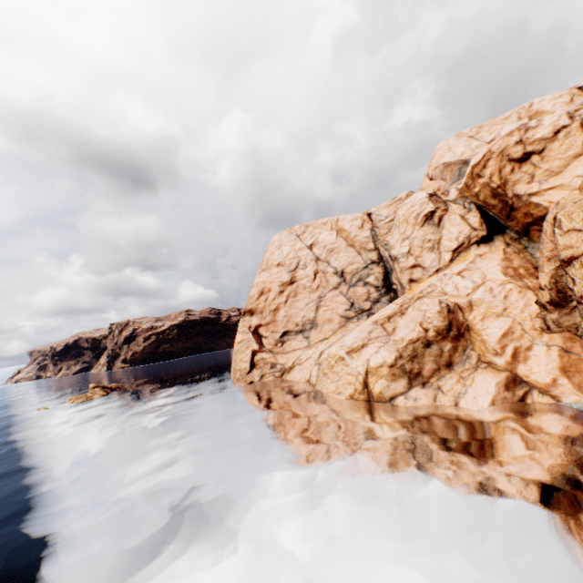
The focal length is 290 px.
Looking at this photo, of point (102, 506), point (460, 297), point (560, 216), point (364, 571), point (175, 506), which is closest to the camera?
point (364, 571)

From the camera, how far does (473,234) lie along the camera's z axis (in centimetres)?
3362

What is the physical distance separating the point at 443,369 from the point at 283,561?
20.0 m

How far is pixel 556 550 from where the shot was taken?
32.0ft

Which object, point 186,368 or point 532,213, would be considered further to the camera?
point 186,368

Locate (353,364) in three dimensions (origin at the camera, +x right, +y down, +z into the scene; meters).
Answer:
(6.25, 7.35, 29.20)

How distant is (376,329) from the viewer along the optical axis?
31469mm

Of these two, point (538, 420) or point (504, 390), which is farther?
point (504, 390)

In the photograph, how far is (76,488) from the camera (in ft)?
64.1

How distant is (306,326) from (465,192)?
30844mm

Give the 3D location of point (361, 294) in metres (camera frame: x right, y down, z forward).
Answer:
(12.14, 0.56, 50.78)

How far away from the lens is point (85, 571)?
12242 mm

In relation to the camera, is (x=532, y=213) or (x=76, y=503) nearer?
(x=76, y=503)

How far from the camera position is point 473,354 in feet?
82.1

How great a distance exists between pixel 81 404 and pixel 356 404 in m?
46.3

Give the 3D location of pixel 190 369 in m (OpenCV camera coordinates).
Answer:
(-22.92, 17.73, 66.38)

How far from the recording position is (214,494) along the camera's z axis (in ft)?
53.3

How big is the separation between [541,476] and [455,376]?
38.2 feet

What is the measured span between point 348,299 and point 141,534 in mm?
42491

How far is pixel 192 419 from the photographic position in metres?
30.1

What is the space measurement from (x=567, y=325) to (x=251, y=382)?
34920 mm

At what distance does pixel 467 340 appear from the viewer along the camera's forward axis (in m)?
26.1

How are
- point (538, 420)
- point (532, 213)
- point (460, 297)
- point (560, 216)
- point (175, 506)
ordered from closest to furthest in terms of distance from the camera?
point (175, 506) < point (538, 420) < point (560, 216) < point (460, 297) < point (532, 213)
